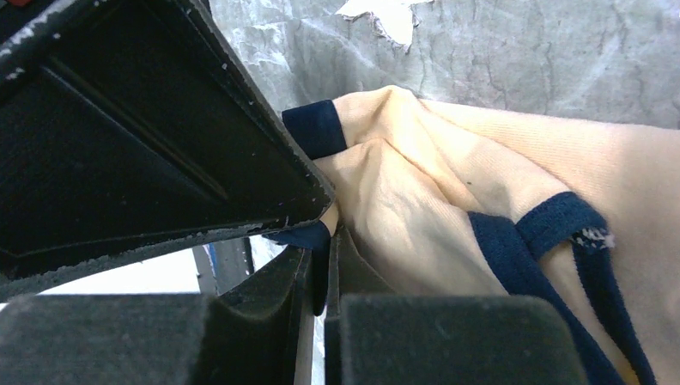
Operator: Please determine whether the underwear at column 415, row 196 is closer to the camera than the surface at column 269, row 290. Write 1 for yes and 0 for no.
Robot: 0
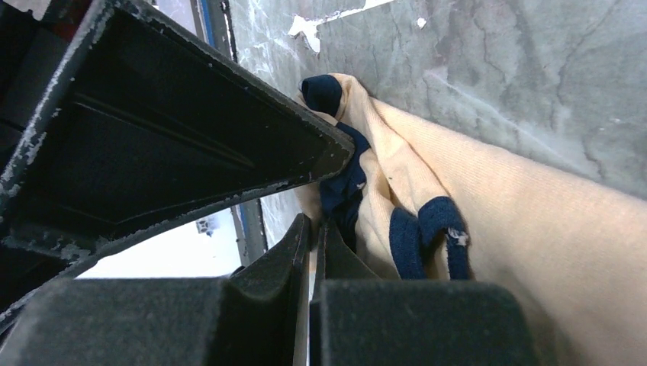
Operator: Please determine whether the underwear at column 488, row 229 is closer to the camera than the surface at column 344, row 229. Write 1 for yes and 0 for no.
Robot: 1
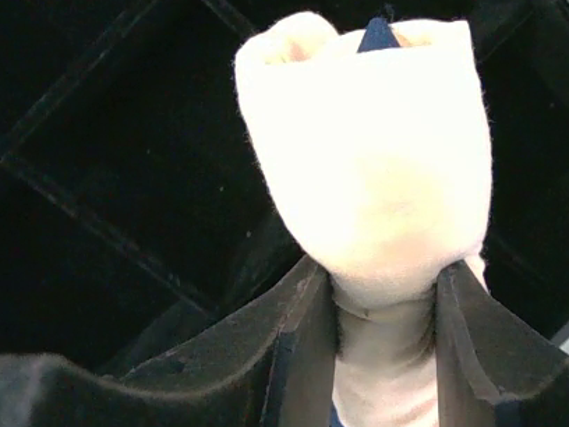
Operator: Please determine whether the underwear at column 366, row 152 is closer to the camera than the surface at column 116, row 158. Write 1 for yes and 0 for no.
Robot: 1
